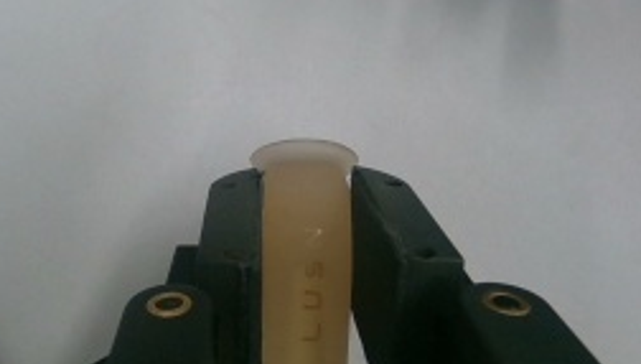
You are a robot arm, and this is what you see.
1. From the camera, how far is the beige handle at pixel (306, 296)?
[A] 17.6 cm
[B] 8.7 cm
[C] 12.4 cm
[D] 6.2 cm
B
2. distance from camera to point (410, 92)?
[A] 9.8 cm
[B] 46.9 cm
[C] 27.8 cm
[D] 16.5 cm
D
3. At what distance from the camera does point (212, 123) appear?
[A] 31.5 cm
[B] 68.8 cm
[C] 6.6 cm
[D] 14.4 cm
D
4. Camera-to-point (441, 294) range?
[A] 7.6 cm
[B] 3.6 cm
A
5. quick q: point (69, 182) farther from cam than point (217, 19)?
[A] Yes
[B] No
B
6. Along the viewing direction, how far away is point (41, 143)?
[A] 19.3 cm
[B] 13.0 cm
B
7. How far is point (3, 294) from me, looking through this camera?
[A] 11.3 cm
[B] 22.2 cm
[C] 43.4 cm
A
